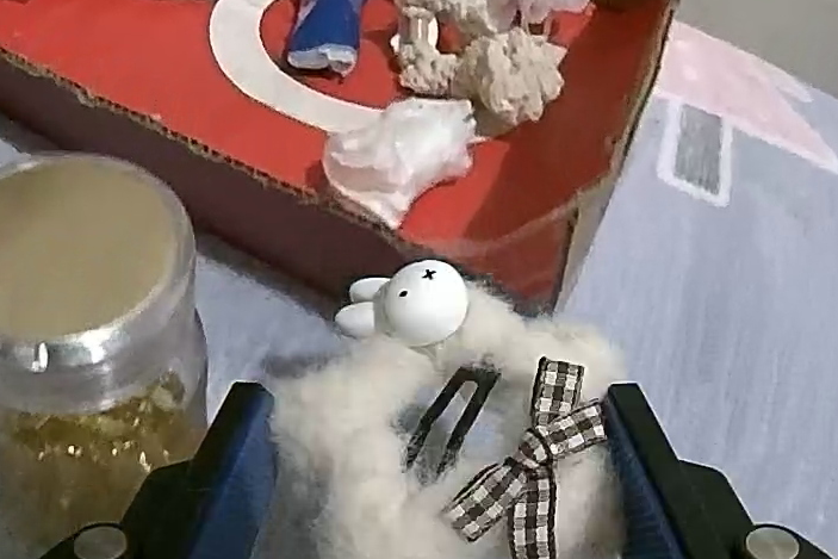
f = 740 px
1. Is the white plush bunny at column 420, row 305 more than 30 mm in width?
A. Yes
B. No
B
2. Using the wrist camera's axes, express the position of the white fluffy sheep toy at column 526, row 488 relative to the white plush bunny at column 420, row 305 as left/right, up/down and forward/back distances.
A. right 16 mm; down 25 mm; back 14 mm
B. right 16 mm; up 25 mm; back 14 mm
A
